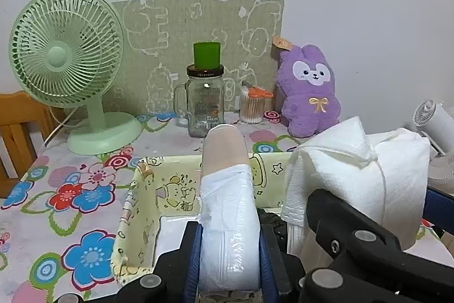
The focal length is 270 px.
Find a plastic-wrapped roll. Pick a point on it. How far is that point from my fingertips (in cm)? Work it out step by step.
Where the fingertips would meet: at (226, 231), depth ≈ 13.1 cm
Plastic-wrapped roll: at (229, 217), depth ≈ 11.4 cm
Forward = object depth − fingertip depth = 11.4 − 13.1 = -1.7 cm
Right of the fingertips ≈ 0.2 cm
Down from the fingertips ≈ -1.1 cm
Distance = √(forward² + right² + down²) = √((-1.7)² + 0.2² + (-1.1)²) = 2.0 cm
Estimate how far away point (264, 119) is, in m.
0.64
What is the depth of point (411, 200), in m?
0.11
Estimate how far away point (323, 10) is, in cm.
56.0
